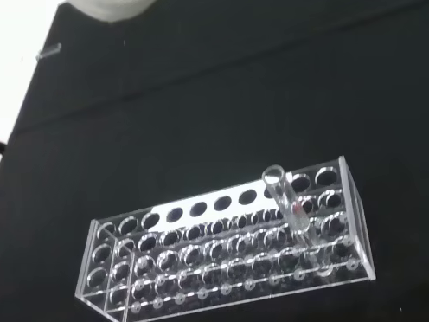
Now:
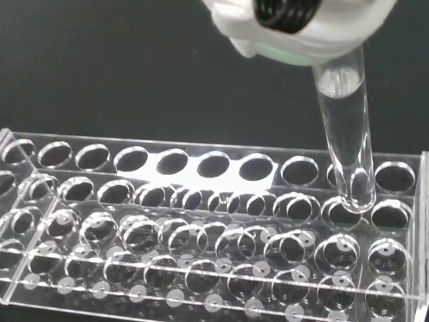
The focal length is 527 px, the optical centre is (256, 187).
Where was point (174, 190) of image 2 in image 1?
[204, 225]
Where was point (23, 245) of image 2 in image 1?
[126, 284]
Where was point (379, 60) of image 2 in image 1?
[311, 93]
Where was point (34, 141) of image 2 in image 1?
[112, 222]
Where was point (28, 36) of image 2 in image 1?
[69, 150]
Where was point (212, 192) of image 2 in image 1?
[227, 219]
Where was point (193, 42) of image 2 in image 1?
[184, 118]
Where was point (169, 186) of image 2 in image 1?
[200, 223]
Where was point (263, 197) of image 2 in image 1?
[256, 212]
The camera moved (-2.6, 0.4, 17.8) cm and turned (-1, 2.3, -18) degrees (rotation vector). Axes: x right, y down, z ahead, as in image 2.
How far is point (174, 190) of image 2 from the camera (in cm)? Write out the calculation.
Same point in image 1: (204, 225)
Lens distortion: small
Without the rotation = (204, 225) rotated by (1, -2.3, 18) degrees = (175, 195)
Shift in y = 195 − 190 = 5 px, too small to triangulate
Depth by eye ≈ 28.5 cm
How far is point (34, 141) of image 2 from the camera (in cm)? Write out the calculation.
Same point in image 1: (112, 222)
Lens distortion: small
Without the rotation = (112, 222) rotated by (1, -2.3, 18) degrees = (87, 163)
Shift in x = 87 − 34 = 53 px
Pixels from centre = 87 − 256 = -169 px
Depth = (focal length × move right − pixels from centre × move ahead) / shift = (527 × (-2.6) − (-169) × 17.8) / 53 = (-1370.2 − (-3008.2)) / 53 = 1638 / 53 = 30.9 cm
